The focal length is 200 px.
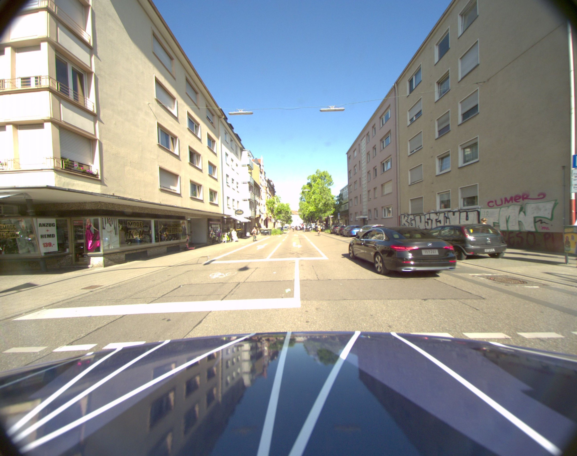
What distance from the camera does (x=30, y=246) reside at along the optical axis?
7805mm

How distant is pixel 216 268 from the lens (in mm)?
8712

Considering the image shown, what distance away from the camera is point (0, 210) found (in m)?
7.88

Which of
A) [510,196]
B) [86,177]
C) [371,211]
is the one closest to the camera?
[86,177]

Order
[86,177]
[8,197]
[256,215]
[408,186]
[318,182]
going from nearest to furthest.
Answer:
1. [8,197]
2. [86,177]
3. [408,186]
4. [256,215]
5. [318,182]

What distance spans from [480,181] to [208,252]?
1773cm

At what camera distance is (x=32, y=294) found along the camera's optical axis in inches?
229

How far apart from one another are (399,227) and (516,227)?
36.8ft

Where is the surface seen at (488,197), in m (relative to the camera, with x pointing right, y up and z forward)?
(11.10, 1.82, 11.31)

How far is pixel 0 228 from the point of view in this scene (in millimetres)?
9354

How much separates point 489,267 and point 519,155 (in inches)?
268

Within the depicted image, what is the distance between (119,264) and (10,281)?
3.04m

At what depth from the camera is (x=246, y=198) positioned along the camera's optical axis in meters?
32.4

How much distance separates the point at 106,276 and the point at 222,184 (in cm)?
1730

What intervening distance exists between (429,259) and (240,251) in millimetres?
12067

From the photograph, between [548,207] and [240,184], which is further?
[240,184]

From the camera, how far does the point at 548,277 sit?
228 inches

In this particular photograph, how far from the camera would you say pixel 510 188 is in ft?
33.2

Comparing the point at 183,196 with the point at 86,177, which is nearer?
the point at 86,177

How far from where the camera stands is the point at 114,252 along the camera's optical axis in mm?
9146

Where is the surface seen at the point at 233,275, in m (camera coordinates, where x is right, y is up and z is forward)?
(-2.03, -1.62, 7.29)

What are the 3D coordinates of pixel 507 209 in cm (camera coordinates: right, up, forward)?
(1112, 104, 1034)

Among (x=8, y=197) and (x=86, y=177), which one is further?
(x=86, y=177)
